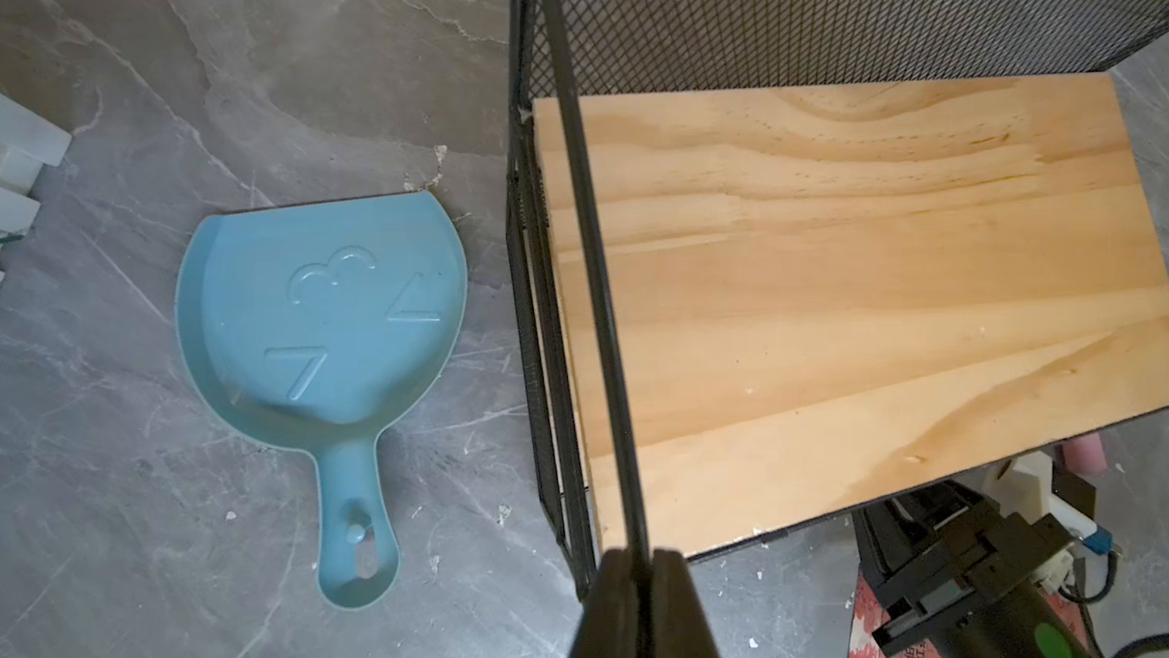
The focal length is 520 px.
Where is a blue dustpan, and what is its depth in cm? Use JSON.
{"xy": [318, 292], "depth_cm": 29.6}
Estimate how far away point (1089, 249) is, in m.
0.229
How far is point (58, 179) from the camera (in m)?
0.273
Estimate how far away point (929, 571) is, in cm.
25.2
